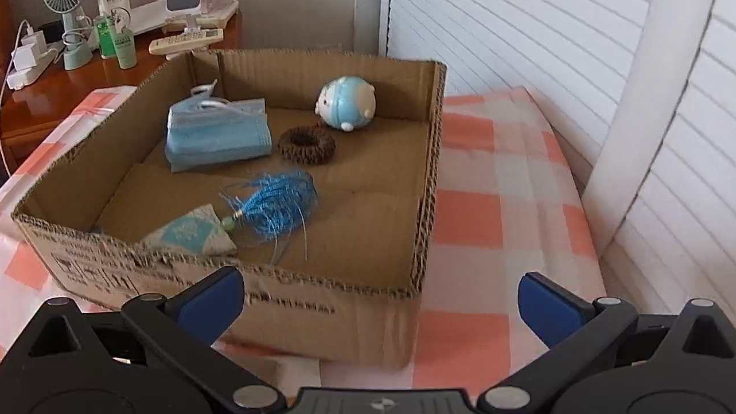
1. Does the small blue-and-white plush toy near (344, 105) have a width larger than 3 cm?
yep
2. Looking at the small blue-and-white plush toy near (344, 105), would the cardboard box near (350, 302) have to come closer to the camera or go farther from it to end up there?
farther
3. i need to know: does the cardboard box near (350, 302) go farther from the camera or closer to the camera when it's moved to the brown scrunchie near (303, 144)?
farther
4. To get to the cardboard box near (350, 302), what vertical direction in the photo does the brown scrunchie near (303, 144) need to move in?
down
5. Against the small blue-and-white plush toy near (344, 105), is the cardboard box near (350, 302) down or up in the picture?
down
